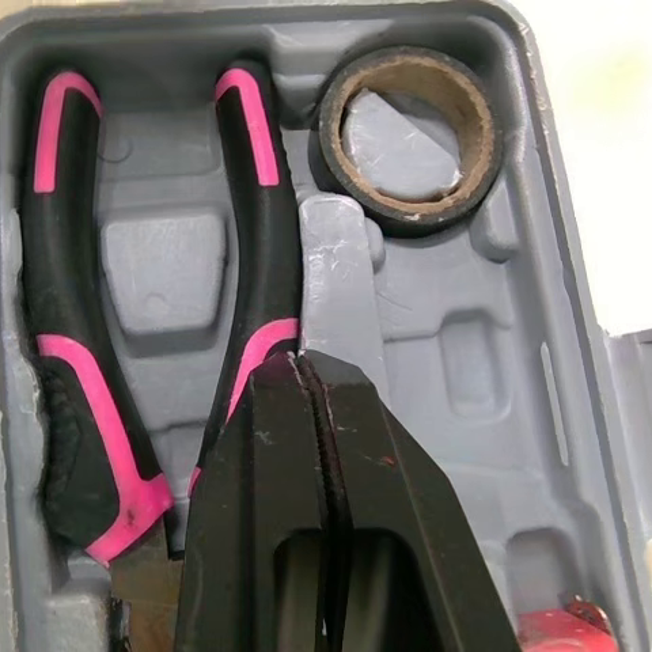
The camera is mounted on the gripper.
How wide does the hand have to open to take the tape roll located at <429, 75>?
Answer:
About 3.9 centimeters, judging by the image.
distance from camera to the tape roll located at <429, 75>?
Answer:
That's 11.1 centimeters.
